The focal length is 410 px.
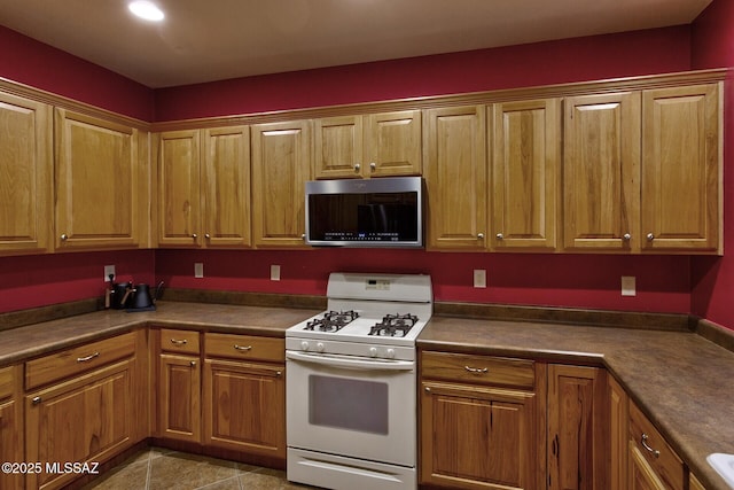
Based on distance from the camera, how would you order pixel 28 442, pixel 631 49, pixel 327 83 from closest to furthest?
1. pixel 28 442
2. pixel 631 49
3. pixel 327 83

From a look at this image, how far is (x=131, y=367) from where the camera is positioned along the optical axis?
8.38 feet

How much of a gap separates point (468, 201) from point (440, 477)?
1.52 m

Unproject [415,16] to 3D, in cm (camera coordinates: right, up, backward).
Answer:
(27, 129, -230)

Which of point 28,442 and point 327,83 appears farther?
point 327,83

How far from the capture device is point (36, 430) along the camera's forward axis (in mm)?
2016

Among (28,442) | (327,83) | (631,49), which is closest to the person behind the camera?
(28,442)

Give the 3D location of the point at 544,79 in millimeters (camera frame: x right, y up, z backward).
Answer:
(1116, 1040, -2576)

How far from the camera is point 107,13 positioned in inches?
88.7

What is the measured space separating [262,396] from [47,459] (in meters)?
1.07

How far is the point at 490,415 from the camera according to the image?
2.06 meters

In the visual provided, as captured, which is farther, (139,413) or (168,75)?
(168,75)

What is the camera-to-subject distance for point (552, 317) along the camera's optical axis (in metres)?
2.54

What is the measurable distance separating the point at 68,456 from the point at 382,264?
82.3 inches

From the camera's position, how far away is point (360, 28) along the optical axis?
2428mm

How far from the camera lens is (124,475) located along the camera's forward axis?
2.46 m

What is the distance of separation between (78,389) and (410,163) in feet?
7.41

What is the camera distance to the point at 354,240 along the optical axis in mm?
2562

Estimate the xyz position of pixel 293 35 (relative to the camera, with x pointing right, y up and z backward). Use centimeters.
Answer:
(-45, 129, -251)

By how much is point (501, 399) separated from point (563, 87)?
169 cm

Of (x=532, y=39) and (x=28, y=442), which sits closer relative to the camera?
(x=28, y=442)

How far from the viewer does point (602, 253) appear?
223cm

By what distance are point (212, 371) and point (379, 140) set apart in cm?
177
